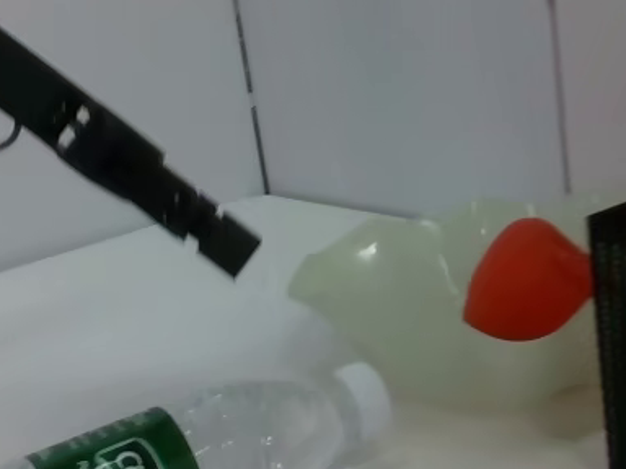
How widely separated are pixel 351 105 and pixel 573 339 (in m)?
0.456

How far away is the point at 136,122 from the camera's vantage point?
0.947 m

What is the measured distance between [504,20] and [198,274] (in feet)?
1.002

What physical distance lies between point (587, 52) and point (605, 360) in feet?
1.008

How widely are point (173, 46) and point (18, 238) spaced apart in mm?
236

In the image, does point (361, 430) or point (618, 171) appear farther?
point (618, 171)

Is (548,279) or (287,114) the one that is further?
(287,114)

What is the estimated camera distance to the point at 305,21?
88.4 cm

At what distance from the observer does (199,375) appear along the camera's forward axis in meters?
0.580

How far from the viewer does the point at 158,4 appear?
3.067 ft

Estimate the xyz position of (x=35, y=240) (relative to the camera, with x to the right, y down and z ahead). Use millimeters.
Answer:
(-261, 5, 919)

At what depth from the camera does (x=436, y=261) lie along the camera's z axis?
60.4 cm

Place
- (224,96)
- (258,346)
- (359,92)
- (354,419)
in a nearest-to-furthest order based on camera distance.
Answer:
1. (354,419)
2. (258,346)
3. (359,92)
4. (224,96)

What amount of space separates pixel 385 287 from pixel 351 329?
0.245ft

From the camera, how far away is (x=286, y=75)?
93.8cm

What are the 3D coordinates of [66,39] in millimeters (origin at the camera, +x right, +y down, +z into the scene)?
(-226, -179, 894)

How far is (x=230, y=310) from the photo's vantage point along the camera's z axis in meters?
0.689

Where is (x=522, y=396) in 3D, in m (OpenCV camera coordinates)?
(0.097, 0.075, 0.466)

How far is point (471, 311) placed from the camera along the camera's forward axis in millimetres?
499

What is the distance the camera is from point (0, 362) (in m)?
0.661

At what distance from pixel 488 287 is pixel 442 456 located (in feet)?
0.303

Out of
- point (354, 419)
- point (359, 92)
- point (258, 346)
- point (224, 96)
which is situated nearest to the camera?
point (354, 419)

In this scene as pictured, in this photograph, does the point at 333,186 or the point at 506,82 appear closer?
the point at 506,82
